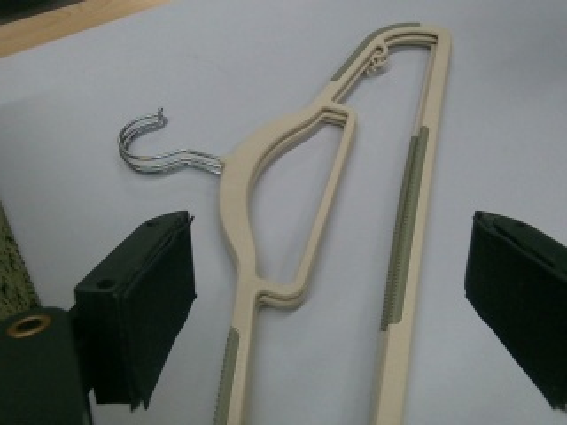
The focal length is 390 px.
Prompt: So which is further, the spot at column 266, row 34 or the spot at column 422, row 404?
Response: spot at column 266, row 34

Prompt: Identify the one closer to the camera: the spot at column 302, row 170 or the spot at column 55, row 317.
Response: spot at column 55, row 317

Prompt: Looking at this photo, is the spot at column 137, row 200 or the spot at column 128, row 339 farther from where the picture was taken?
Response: spot at column 137, row 200

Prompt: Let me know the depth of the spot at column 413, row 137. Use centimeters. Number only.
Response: 28.0

